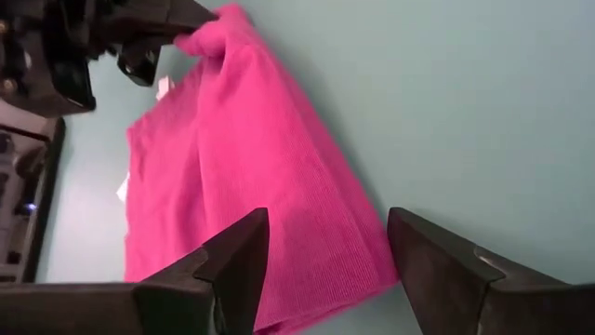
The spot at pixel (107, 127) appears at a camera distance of 36 centimeters.
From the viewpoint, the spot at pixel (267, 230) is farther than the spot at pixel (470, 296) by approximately 4 centimeters.
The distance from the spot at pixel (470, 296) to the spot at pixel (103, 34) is 25 centimeters.
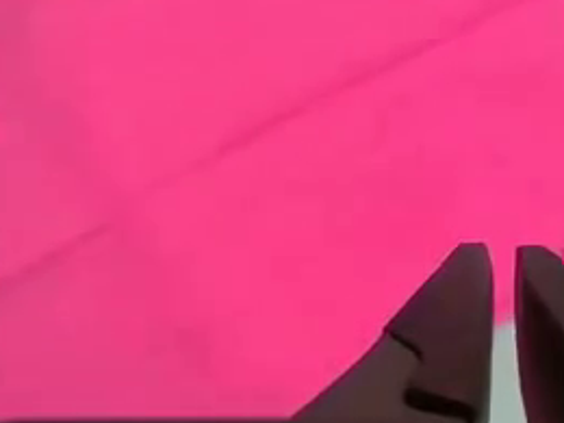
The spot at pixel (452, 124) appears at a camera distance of 31 centimeters.
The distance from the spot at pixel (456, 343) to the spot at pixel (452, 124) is 25 centimeters.
